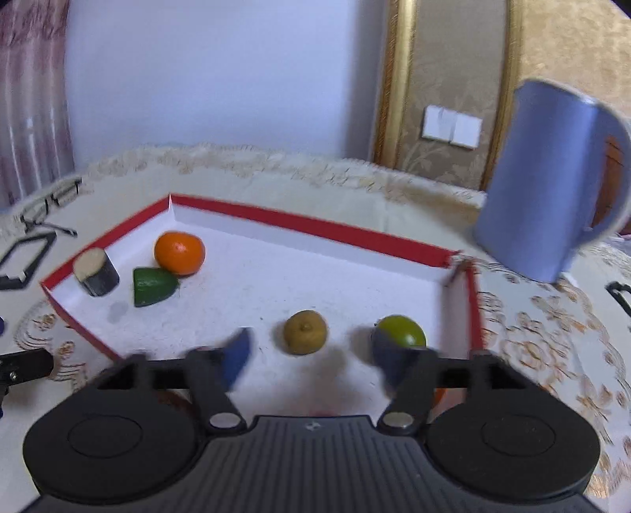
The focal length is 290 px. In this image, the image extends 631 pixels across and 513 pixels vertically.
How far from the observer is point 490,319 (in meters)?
0.221

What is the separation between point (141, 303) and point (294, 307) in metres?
0.119

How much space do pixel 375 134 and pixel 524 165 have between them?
54.3 cm

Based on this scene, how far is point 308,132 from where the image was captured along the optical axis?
0.828 m

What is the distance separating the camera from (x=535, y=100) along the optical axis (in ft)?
0.701

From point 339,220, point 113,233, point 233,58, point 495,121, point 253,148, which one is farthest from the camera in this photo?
point 233,58

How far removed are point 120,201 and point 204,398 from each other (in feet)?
1.356

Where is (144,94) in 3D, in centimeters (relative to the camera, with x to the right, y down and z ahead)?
(-57.8, -58.1, 76.9)

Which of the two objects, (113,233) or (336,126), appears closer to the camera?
(113,233)

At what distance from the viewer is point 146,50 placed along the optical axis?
680 mm

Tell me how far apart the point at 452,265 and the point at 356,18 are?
2.605 ft

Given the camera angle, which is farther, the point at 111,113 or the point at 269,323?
the point at 111,113

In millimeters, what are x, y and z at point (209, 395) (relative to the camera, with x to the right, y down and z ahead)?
(-26, 33, 66)

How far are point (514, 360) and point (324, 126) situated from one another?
0.804 metres

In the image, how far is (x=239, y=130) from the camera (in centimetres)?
83.4

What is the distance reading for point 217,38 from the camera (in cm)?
67.3

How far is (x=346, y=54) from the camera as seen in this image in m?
0.687

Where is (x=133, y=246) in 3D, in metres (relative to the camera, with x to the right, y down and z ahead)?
(-0.182, -0.018, 0.259)

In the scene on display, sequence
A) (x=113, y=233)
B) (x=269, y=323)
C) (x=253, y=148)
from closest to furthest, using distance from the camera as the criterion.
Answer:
(x=269, y=323) < (x=113, y=233) < (x=253, y=148)

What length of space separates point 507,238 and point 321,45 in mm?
738

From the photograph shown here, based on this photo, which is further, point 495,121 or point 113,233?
point 495,121

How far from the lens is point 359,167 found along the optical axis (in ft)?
1.775

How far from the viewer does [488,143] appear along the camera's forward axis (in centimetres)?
69.4
